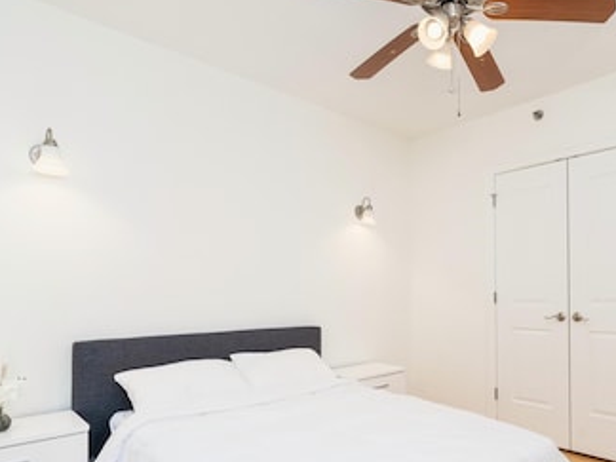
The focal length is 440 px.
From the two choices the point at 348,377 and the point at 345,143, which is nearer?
the point at 348,377

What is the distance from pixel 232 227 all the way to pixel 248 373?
1020 millimetres

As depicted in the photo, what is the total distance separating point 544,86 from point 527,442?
2536 millimetres

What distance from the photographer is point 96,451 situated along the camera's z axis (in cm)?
250

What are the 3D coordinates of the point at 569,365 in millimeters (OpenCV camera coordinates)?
(1933, 992, 2783)

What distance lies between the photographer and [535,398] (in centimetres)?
297

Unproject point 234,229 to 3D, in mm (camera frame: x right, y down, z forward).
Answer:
(-443, 18, 3221)

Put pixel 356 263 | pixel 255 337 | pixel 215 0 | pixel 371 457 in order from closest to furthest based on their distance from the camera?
pixel 371 457 → pixel 215 0 → pixel 255 337 → pixel 356 263

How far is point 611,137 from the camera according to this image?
272 centimetres

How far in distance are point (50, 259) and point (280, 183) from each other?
1.48 m

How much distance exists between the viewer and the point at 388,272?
13.1ft

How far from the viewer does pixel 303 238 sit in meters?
3.51

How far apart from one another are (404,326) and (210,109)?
7.91 feet

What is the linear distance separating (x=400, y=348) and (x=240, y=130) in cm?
231

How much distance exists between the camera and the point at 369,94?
340cm

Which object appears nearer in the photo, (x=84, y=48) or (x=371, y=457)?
(x=371, y=457)

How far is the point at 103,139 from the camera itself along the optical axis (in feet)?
9.45

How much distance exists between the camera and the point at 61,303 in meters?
2.65

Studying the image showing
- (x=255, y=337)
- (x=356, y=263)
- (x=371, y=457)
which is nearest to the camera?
(x=371, y=457)

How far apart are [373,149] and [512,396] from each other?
2458mm

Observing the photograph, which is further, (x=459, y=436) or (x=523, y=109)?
(x=523, y=109)

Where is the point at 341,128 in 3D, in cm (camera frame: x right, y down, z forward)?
(34, -83, 383)

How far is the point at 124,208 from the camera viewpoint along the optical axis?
2.88 meters
